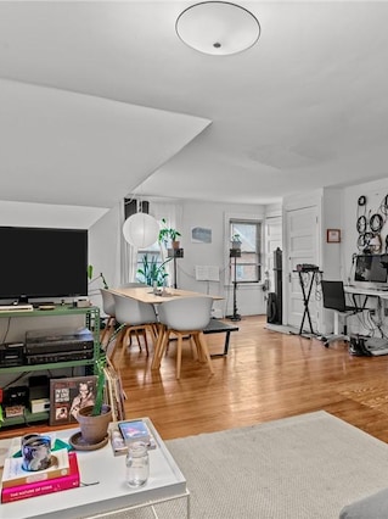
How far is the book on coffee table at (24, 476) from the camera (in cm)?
139.2
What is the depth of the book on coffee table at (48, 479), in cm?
131.9
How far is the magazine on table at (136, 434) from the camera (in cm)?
165.4
